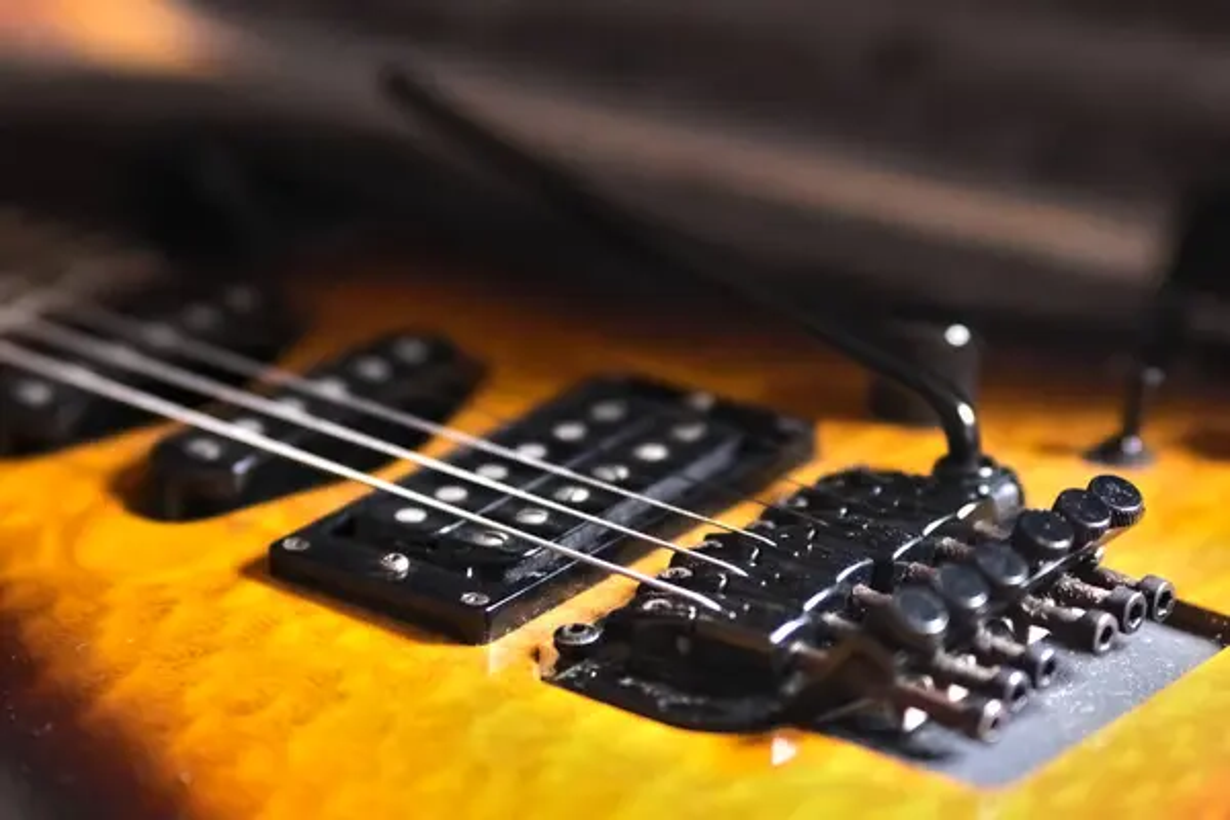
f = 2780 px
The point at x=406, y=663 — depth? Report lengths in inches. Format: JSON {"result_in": 16.7}
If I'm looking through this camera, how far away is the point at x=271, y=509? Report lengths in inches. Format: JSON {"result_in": 18.6}
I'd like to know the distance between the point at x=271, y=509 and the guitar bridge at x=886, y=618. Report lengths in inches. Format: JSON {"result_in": 5.0}
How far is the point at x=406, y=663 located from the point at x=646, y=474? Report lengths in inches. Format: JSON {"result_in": 2.4}
